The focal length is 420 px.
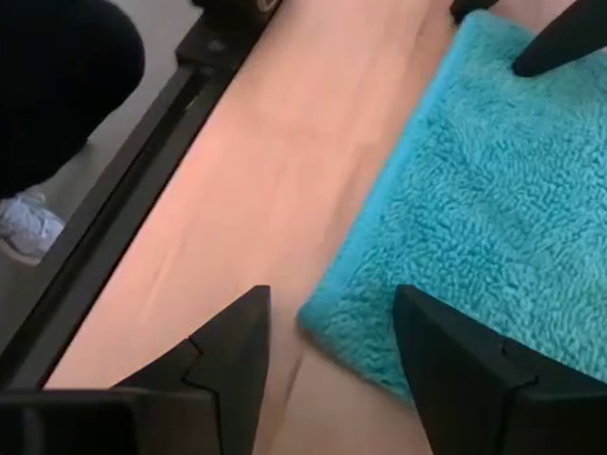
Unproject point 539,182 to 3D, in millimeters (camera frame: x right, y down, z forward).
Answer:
(76, -14, 134)

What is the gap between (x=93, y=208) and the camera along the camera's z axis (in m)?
0.12

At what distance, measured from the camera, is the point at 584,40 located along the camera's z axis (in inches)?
5.67

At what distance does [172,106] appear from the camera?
14.1cm

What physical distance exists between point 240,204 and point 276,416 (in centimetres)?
5.9

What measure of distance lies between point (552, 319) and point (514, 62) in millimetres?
98

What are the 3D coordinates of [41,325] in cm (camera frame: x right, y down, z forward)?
(-6.7, 2.5, 10.5)

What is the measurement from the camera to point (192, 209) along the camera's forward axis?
0.12 metres

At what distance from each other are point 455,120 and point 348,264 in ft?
0.22

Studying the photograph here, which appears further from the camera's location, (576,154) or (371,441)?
(576,154)

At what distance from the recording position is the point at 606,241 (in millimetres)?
125

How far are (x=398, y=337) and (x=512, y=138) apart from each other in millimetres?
84

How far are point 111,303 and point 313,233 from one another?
5.7 centimetres

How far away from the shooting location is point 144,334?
10.5 centimetres

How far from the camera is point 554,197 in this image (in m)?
0.13

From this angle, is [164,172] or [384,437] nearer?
[384,437]

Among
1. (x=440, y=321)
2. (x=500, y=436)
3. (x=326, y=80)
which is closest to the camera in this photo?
(x=500, y=436)

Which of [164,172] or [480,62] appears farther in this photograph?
[480,62]

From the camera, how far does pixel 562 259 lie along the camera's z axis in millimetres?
122

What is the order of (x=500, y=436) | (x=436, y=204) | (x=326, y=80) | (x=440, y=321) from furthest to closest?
1. (x=326, y=80)
2. (x=436, y=204)
3. (x=440, y=321)
4. (x=500, y=436)

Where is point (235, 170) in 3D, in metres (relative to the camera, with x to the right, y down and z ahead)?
(-0.021, -0.018, 0.130)

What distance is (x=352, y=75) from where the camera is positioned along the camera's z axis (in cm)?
15.2

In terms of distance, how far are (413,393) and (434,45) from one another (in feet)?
0.43
